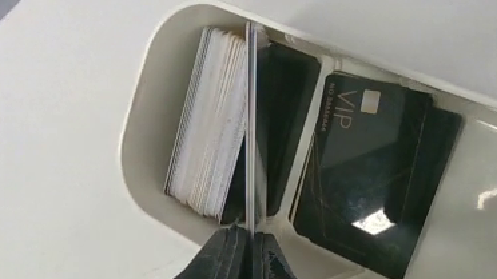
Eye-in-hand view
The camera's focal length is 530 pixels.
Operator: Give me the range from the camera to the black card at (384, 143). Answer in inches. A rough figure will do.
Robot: 10 in
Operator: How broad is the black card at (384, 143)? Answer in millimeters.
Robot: 66 mm
